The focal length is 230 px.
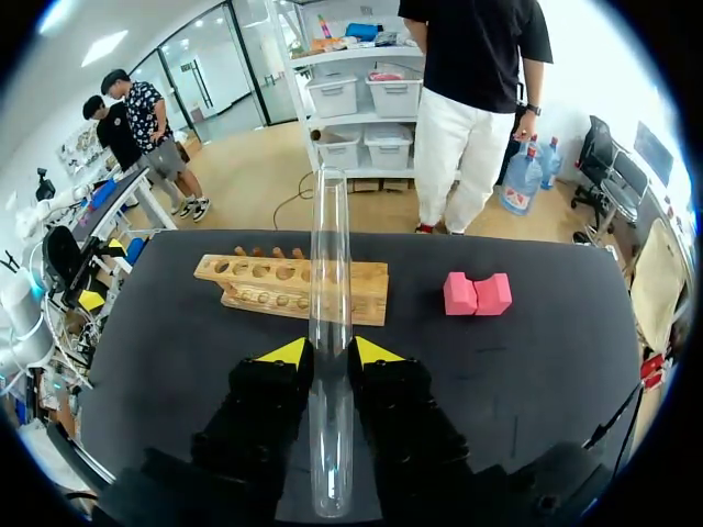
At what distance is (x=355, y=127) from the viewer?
1487 millimetres

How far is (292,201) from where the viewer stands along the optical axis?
1.750m

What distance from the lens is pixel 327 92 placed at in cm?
107.6

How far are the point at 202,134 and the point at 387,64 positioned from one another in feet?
13.196

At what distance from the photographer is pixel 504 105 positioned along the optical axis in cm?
52.0

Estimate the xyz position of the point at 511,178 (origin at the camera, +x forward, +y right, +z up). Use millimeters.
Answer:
(1163, 1158, 517)

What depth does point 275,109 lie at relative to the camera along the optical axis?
296.2 cm

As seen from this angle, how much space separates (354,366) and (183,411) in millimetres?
316

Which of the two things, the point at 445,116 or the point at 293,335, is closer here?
the point at 293,335

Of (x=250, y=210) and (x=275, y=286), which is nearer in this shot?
(x=275, y=286)

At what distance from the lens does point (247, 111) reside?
350.6cm

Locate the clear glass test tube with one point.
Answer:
(331,286)

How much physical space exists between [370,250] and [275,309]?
0.163 metres

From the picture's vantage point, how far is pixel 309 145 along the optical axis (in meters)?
1.413

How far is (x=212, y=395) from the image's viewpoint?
23.9 centimetres

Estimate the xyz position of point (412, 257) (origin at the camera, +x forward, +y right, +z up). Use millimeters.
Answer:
(328, 110, -2)

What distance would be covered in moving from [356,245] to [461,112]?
67.2cm

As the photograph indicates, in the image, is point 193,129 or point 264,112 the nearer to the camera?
point 264,112
